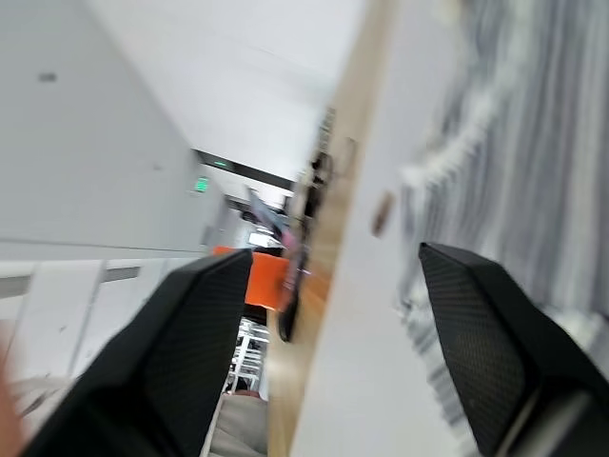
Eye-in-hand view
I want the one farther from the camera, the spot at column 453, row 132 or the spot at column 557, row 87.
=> spot at column 453, row 132
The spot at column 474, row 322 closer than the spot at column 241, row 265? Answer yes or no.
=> yes
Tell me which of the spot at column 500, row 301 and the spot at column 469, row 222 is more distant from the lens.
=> spot at column 469, row 222
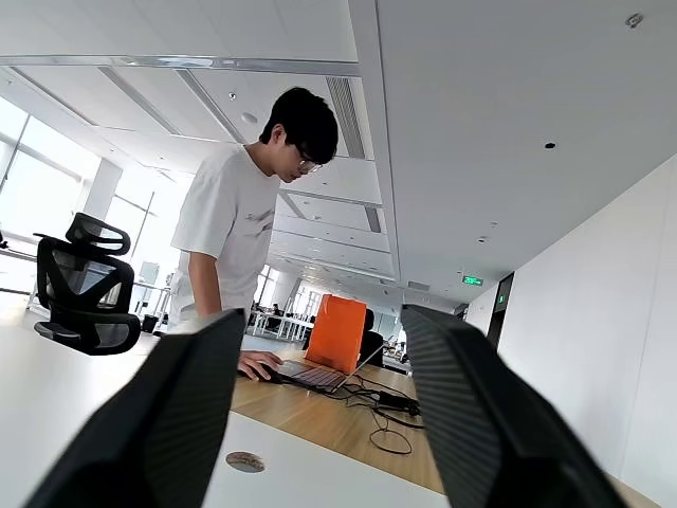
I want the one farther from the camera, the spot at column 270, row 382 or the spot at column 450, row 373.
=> spot at column 270, row 382
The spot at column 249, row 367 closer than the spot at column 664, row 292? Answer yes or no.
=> yes
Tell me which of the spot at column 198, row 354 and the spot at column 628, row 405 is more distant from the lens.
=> spot at column 628, row 405
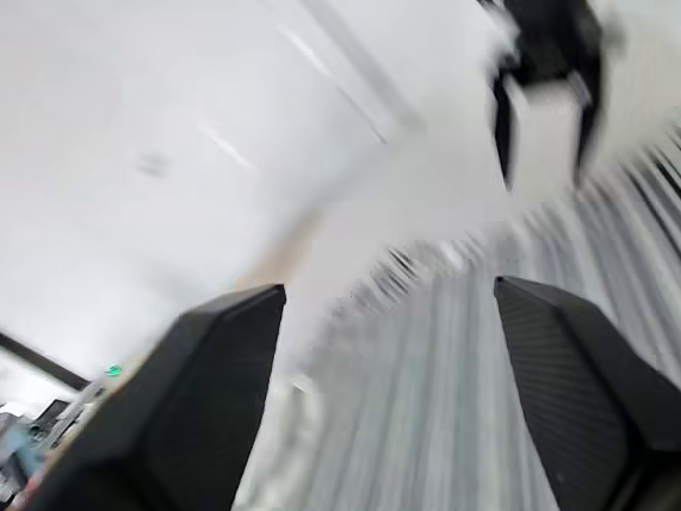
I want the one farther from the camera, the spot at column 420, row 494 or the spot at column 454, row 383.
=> spot at column 454, row 383
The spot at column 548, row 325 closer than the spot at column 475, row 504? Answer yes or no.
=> yes
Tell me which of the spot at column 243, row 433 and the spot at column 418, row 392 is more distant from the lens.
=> spot at column 418, row 392
